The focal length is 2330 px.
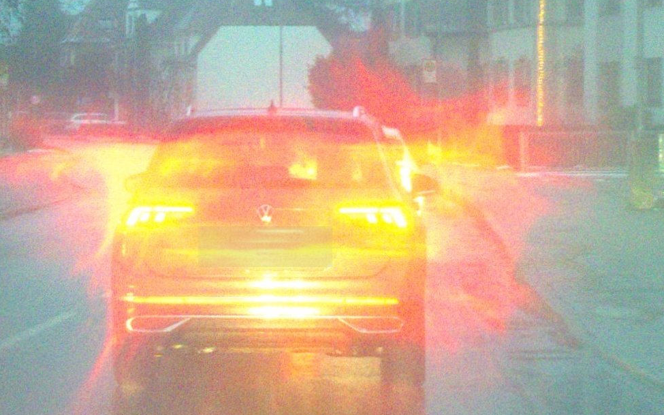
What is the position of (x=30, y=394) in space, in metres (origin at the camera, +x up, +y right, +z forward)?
(-0.99, -1.61, 12.54)

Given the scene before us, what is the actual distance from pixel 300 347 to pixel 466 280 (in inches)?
37.8

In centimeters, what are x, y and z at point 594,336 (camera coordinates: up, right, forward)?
(-93, 189, 1683)

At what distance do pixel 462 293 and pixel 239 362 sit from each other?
1.25 m

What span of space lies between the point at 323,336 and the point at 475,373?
0.83 metres

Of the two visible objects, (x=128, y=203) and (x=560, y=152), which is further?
(x=560, y=152)

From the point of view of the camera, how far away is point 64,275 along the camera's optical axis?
12603mm

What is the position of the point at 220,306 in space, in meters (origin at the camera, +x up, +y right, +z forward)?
(-0.52, -0.59, 12.47)

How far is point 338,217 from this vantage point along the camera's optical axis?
12523mm

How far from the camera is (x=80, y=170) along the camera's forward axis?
1246cm

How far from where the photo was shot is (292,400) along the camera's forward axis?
12.4 meters

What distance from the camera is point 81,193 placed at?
12415mm

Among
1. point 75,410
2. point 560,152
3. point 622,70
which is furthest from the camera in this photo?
point 622,70

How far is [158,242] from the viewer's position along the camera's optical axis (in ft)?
41.4

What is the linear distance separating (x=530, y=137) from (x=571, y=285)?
43282 mm

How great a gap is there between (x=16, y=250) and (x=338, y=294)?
5.69 ft

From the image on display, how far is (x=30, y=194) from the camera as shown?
12572 mm

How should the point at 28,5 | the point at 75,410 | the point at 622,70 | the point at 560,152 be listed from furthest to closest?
1. the point at 622,70
2. the point at 560,152
3. the point at 28,5
4. the point at 75,410

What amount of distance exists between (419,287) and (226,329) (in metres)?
1.06

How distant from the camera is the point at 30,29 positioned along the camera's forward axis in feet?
127

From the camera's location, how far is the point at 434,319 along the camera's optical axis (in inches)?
496

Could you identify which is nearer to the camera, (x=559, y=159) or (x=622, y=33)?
(x=559, y=159)

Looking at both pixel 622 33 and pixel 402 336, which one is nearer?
pixel 402 336
